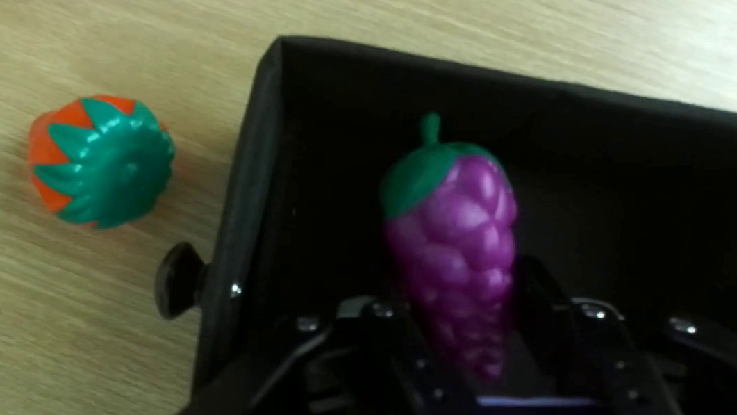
| pixel <303, 101> or the grapes @ <456, 232> farther away | pixel <303, 101> |
| distance to pixel <569, 185> minus distance to pixel <399, 207> (inches) | 1.9 |
| pixel <56, 184> depth (inches) | 6.0 |
| viewer distance to pixel <567, 112> (inches) | 6.0 |
| pixel <46, 21> distance from viewpoint (inches) | 7.8 |
